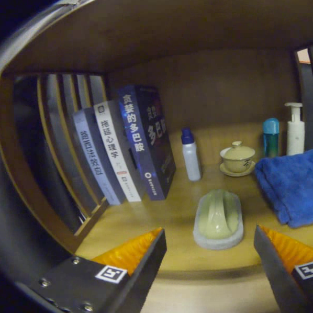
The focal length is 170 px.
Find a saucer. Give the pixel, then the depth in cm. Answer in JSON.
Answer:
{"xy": [231, 174], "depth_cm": 35.3}

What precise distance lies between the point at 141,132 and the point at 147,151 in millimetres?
42

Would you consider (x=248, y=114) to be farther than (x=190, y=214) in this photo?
Yes

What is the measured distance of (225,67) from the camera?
0.357 m

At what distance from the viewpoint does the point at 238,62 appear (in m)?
0.340

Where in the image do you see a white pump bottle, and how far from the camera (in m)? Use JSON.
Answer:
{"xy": [295, 129], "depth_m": 0.288}

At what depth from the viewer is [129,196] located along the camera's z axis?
0.378m

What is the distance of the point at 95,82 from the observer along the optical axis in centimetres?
43.1

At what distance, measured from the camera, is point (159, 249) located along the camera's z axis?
0.391 ft

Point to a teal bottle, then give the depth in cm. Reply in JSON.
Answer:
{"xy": [271, 136], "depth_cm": 30.7}

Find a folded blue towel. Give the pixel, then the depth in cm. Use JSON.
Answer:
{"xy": [309, 186], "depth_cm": 17.8}

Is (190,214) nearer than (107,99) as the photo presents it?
Yes

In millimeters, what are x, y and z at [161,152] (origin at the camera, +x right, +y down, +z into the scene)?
(11, -10, 390)

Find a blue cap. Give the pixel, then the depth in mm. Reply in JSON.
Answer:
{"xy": [188, 137], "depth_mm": 369}

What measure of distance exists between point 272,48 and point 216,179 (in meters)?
0.434

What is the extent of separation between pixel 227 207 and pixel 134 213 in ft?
0.638

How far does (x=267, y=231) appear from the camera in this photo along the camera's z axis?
10.6 cm

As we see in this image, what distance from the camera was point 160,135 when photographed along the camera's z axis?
0.406 metres

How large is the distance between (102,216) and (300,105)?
0.520m

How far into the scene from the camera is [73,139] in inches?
13.63

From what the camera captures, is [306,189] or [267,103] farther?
[267,103]

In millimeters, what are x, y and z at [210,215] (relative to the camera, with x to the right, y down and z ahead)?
(68, 90, 206)

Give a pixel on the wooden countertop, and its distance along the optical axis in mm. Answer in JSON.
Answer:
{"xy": [144, 219], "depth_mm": 304}
